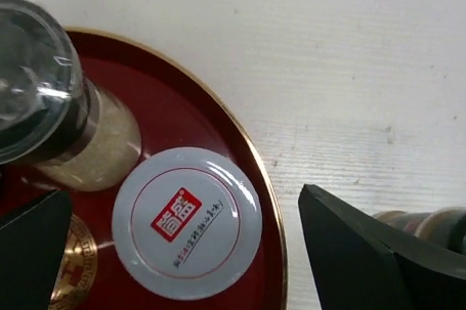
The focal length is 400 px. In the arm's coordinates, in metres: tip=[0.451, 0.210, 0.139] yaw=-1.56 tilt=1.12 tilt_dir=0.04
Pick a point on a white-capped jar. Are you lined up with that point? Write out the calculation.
White-capped jar: pixel (186, 223)
Spot straight below the gripper: (187, 201)
Gap right in the image ~ 0.000 m
Gap up in the image ~ -0.009 m
Image right, in the arm's axes = (cos(yaw), sin(yaw)) = (cos(-1.56), sin(-1.56)) = (0.011, -1.000)
Image up, in the arm's axes = (-sin(yaw), cos(yaw)) = (1.000, 0.011)
Move = gap right * image right + gap up * image up = 0.000 * (0.011, -1.000) + (-0.009) * (1.000, 0.011) = (-0.009, 0.000) m
New position = tip + move = (0.451, 0.210) + (-0.009, 0.000) = (0.442, 0.210) m
Length of the move = sqrt((-0.009)**2 + 0.000**2) = 0.009 m
Lined up (within 0.02 m)? 0.009 < 0.02, so yes
